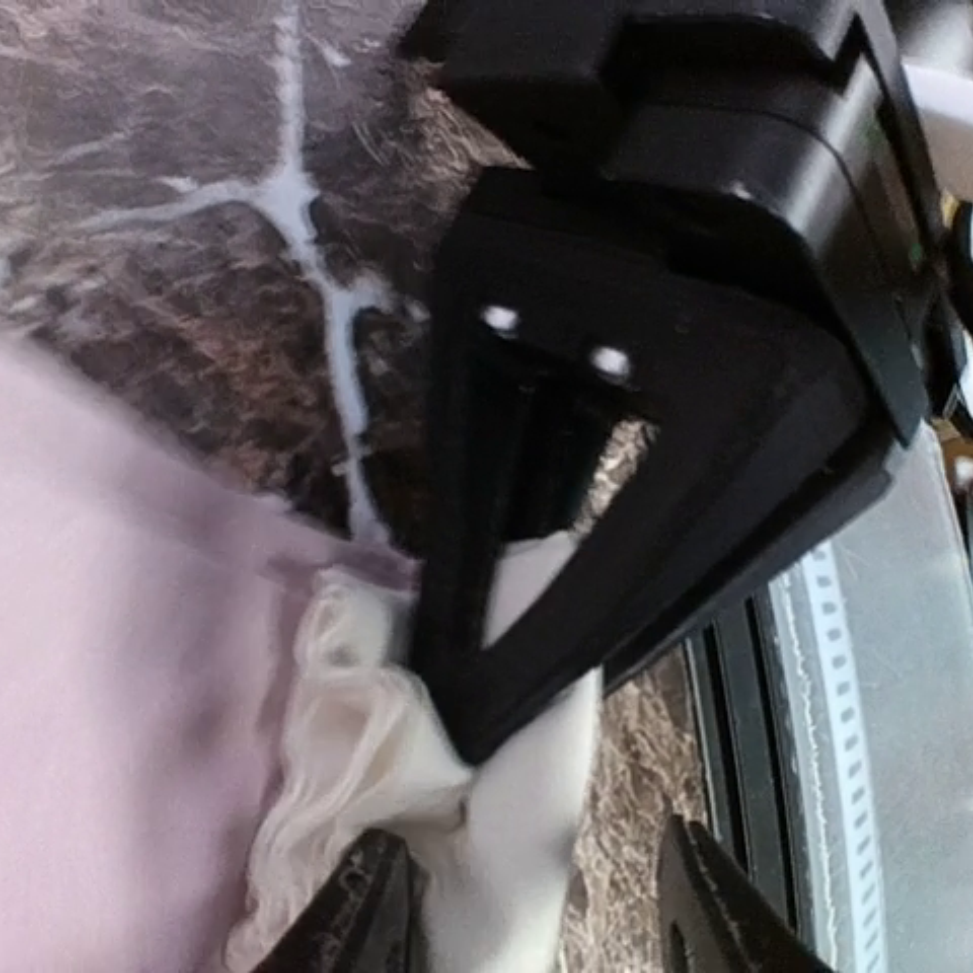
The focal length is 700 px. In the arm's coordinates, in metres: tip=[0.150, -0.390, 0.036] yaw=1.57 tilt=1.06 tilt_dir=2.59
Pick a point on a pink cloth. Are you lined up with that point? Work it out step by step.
Pink cloth: pixel (96, 607)
Spot straight below the gripper: (534, 857)
Offset right in the image ≈ -0.060 m
Offset up in the image ≈ 0.032 m
Image right, in the arm's axes = (cos(yaw), sin(yaw)) = (cos(1.57), sin(1.57)) = (0.001, 1.000)
Image up, in the arm's axes = (-sin(yaw), cos(yaw)) = (-1.000, 0.001)
Move = offset right × image right + offset up × image up = -0.060 × (0.001, 1.000) + 0.032 × (-1.000, 0.001) = (-0.032, -0.060) m
New position = tip + move = (0.150, -0.390) + (-0.032, -0.060) = (0.118, -0.450) m
Length of the move = √((-0.032)² + (-0.060)²) = 0.068 m
Lined up (within 0.02 m)? 0.068 ≥ 0.02, so no
